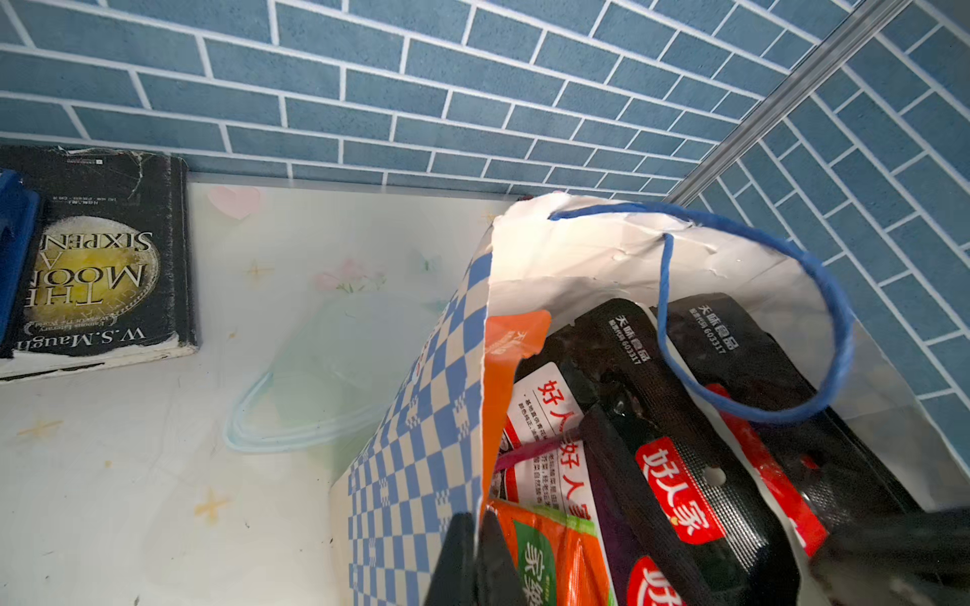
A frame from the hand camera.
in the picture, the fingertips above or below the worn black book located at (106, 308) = below
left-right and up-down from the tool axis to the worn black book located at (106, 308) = 31.2cm left; 2.9cm down
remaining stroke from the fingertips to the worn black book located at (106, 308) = 20.1cm
